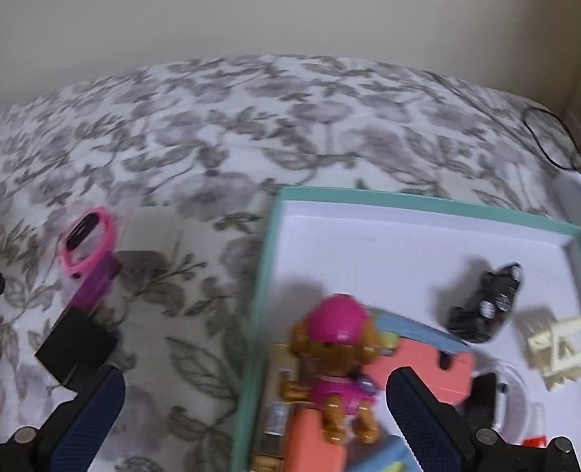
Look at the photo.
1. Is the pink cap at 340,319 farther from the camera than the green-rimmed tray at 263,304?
no
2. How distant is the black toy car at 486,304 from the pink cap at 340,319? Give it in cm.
My estimate is 9.9 cm.
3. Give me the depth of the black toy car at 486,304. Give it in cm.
It's 16.7 cm away.
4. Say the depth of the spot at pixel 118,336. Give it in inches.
Close to 7.8 in.
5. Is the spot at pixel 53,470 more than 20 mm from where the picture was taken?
yes
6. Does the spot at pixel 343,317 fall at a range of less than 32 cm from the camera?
yes
